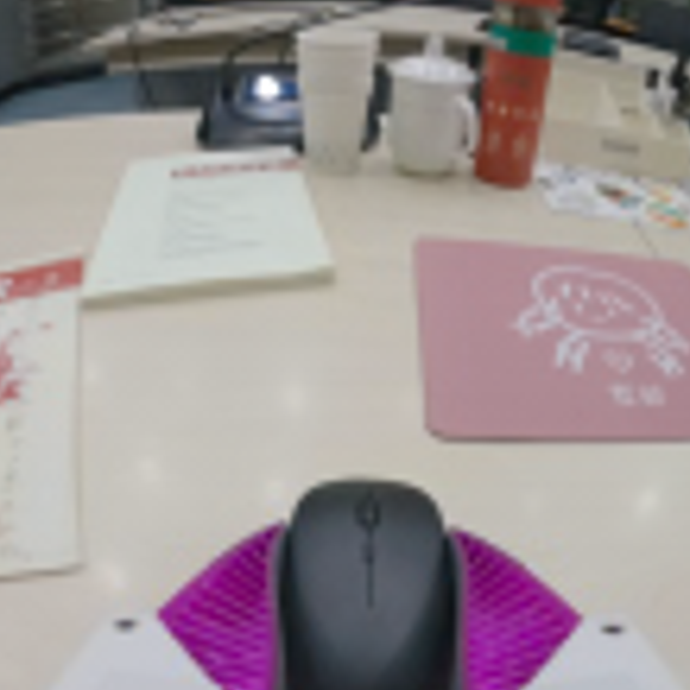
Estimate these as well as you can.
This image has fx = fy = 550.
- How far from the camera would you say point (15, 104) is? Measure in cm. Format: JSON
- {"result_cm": 366.4}
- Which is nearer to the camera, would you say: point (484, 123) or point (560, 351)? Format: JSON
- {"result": "point (560, 351)"}
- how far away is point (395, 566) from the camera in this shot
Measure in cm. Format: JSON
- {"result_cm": 13.0}
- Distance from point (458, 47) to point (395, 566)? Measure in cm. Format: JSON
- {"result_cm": 169.0}
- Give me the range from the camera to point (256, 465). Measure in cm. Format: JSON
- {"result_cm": 26.9}
